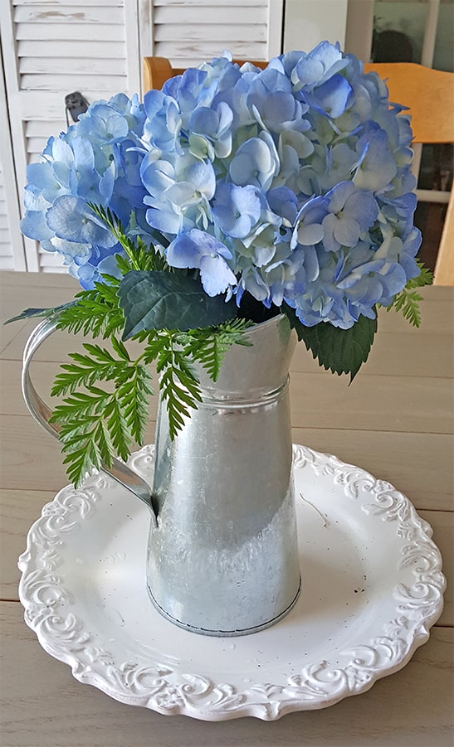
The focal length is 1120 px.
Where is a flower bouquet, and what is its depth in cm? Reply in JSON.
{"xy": [223, 230], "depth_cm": 71.5}
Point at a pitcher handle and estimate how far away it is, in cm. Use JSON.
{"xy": [55, 429], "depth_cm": 88.5}
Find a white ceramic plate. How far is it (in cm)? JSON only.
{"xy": [255, 668], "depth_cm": 85.2}
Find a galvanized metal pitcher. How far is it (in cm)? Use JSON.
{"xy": [219, 492], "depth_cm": 85.6}
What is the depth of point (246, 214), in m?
0.707
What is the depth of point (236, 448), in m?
0.848
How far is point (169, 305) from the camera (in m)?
0.737
